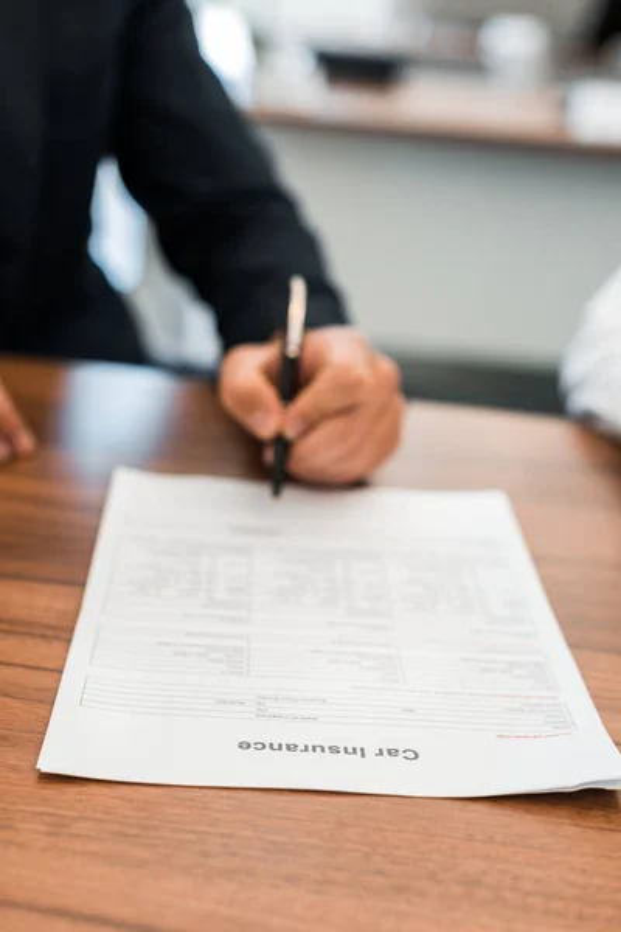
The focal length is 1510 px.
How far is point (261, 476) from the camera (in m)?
0.866
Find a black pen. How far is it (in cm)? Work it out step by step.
Pixel: (289, 373)
Opposite edges: (277, 497), (300, 278)
Span in pixels = √((300 − 277)² + (497 − 278)²) = 220 px
Real span ≈ 12.5 cm
Depth = focal length × real span / span in pixels = 1510 × 12.5 / 220 = 85.8 cm
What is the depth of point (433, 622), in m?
0.739
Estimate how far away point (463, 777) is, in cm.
65.3
